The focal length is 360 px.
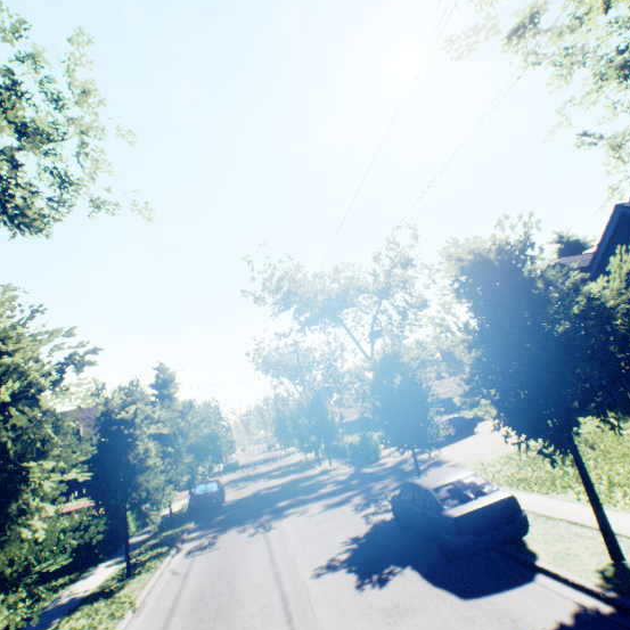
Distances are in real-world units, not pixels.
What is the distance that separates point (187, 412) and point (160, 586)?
17097 mm

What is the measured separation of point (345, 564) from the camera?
31.5ft

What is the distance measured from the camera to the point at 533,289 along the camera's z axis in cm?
838

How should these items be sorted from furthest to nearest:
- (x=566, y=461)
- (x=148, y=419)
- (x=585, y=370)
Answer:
1. (x=566, y=461)
2. (x=148, y=419)
3. (x=585, y=370)

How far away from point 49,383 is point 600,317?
1005 cm

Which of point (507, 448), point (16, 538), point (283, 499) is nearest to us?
point (16, 538)

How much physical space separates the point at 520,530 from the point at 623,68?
30.8 feet

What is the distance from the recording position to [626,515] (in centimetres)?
869

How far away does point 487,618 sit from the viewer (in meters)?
6.12

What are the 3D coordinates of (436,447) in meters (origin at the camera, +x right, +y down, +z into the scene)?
(8.58, 9.33, 25.79)

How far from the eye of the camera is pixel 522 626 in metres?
5.74

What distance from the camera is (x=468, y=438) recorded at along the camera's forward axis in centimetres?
2530

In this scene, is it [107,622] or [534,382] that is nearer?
[534,382]

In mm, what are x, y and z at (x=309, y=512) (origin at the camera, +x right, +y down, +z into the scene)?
(-263, 8884, 16355)

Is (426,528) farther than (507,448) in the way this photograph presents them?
No

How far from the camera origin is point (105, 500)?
11.9m

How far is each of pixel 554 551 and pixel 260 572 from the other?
7491mm

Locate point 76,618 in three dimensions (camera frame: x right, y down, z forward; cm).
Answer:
(-635, 809, 956)

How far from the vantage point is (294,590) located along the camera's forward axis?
28.6ft

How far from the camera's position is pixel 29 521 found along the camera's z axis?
5246mm

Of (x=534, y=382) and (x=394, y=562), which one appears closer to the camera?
(x=534, y=382)

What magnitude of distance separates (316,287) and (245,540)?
23.3 m

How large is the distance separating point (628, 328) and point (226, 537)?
51.2 feet
